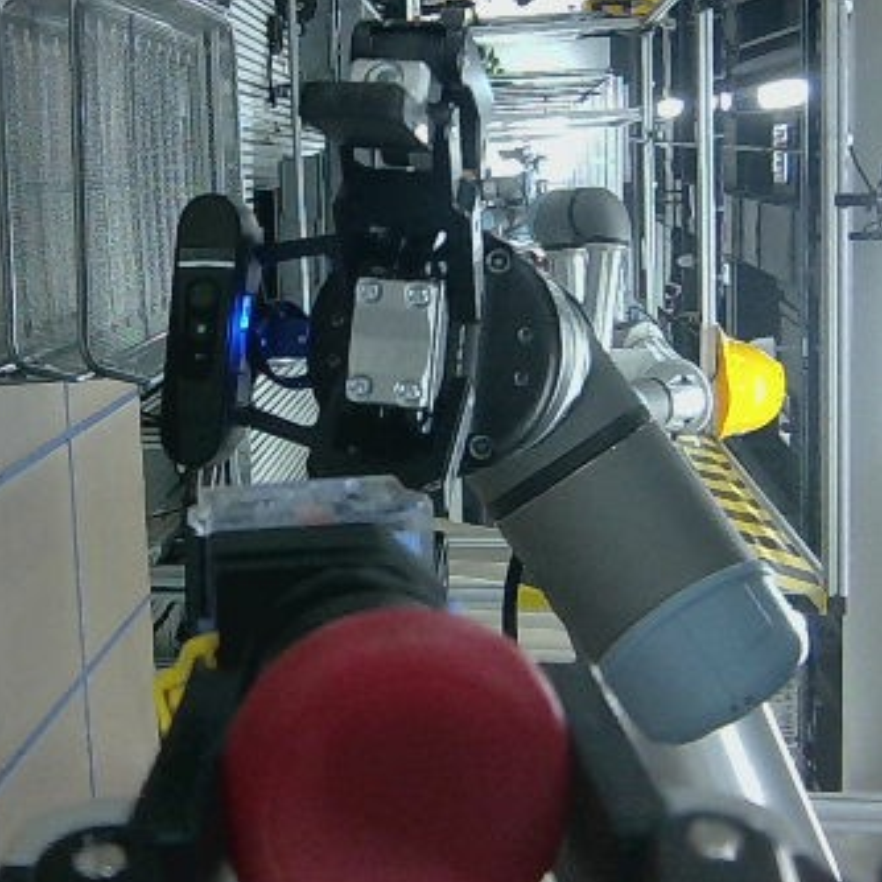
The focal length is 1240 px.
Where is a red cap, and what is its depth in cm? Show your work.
Position in the image: (400, 764)
Endpoints: (223, 765), (569, 765)
Size in the image = 569 - 223 = 346 px
Actual size ≈ 3.5 cm
Distance from the camera = focal length * actual size / size in the image = 1240 * 3.5 / 346 = 12.5 cm
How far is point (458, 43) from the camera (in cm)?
27.0
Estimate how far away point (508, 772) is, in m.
0.126
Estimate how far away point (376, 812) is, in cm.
12.5
